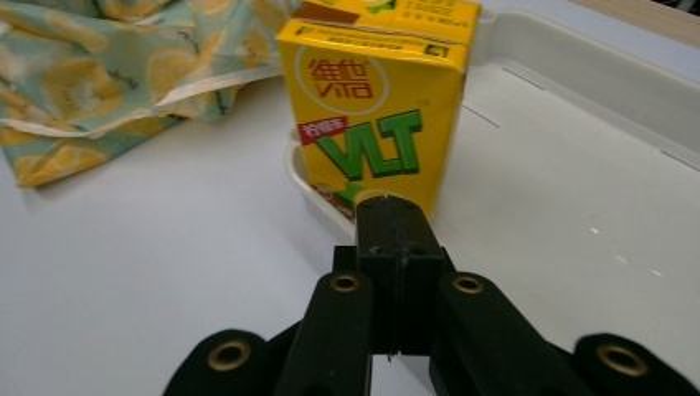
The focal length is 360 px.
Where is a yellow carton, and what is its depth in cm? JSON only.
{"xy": [375, 53], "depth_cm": 11.3}
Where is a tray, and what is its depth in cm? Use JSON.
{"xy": [567, 218], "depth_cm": 20.1}
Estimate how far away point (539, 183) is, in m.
0.214
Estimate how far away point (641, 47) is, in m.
0.288
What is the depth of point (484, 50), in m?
0.272
